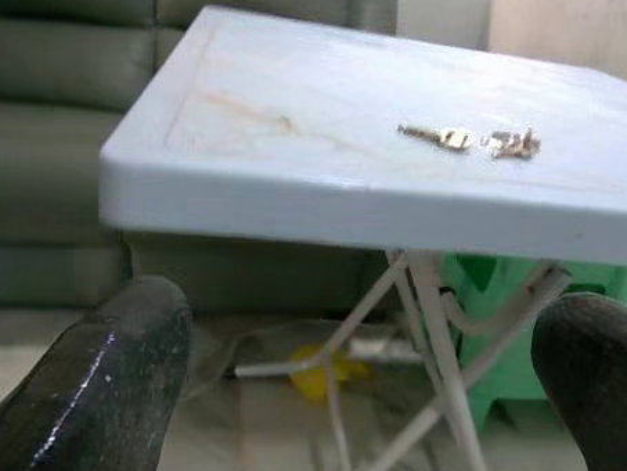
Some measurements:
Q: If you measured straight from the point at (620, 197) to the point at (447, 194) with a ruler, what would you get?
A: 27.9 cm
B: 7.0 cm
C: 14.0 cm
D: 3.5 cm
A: C
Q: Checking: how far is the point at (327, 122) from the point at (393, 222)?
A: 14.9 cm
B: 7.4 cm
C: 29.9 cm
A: A
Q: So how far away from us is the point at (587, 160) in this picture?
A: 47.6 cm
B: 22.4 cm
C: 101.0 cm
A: A
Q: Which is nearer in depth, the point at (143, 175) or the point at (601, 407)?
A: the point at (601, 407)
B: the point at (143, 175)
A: A
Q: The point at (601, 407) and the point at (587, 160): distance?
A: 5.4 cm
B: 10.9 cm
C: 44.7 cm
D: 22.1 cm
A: C
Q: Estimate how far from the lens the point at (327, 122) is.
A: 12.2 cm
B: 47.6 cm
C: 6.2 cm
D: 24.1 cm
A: B
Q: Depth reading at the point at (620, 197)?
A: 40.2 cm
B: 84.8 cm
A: A
